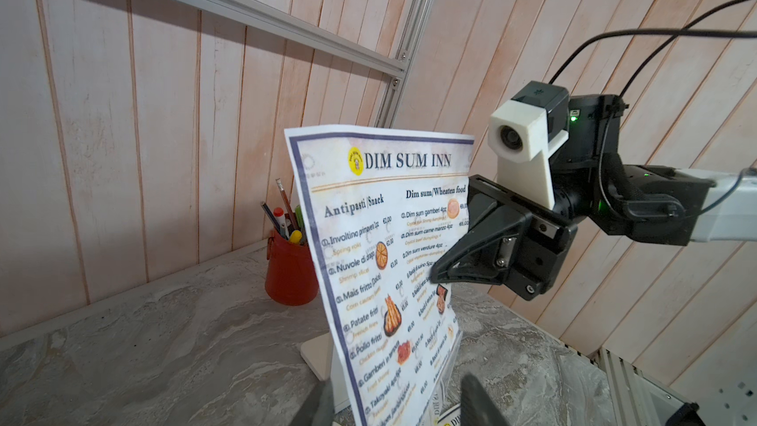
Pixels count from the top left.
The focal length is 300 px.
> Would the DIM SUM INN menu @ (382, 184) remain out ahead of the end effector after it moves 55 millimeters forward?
yes
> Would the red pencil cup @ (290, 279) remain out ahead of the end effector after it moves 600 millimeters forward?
no
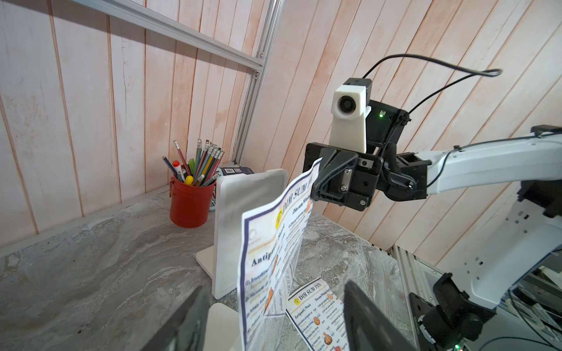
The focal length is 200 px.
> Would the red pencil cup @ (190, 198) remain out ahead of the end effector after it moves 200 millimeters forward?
yes
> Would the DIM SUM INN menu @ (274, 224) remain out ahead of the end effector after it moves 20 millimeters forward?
yes
